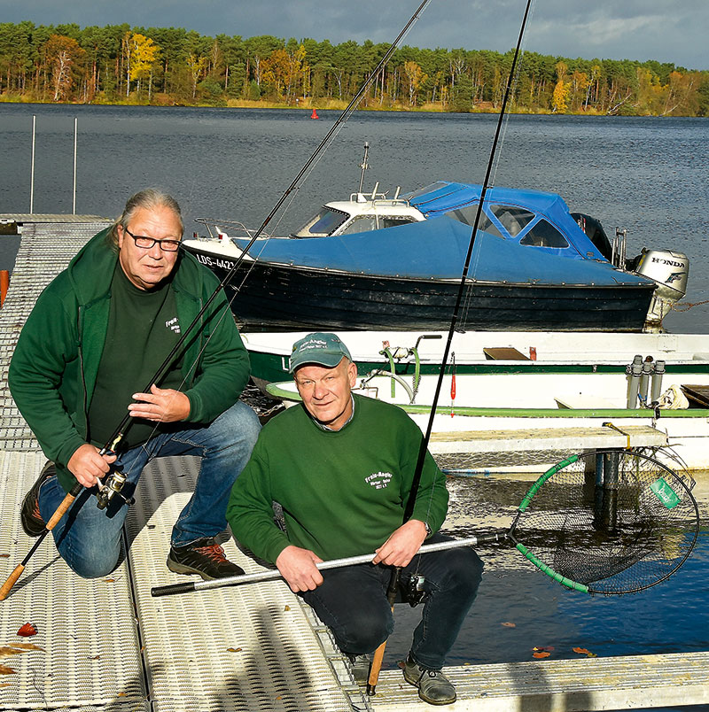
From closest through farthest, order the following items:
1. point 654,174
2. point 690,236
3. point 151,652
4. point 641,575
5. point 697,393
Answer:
1. point 151,652
2. point 641,575
3. point 697,393
4. point 690,236
5. point 654,174

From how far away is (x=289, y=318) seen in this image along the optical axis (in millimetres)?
14297

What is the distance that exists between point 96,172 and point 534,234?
28.0 m

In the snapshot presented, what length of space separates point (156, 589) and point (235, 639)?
0.37 metres

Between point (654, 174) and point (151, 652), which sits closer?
point (151, 652)

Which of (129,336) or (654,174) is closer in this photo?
(129,336)

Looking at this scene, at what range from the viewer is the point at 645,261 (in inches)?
579

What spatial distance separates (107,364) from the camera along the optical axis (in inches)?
161

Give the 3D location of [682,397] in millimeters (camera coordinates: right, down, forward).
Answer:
(3090, 388, 9484)

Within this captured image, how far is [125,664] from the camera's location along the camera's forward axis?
3.74 m

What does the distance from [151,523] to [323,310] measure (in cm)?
914

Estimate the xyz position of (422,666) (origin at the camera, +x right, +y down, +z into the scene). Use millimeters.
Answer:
(263, 1204, 3906)

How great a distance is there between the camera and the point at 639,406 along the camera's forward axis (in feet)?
30.6

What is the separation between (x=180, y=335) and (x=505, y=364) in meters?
6.04

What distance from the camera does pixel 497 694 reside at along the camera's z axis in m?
4.05

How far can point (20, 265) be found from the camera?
33.7 feet

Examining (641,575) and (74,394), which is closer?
(74,394)

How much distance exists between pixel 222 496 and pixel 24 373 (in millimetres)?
996

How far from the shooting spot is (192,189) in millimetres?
34312

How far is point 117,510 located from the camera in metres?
4.23

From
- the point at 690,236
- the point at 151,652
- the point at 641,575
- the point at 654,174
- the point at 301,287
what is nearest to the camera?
the point at 151,652

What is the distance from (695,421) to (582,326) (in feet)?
17.3

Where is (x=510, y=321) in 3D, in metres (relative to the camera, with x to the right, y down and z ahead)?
(2.16, -0.47, 14.02)
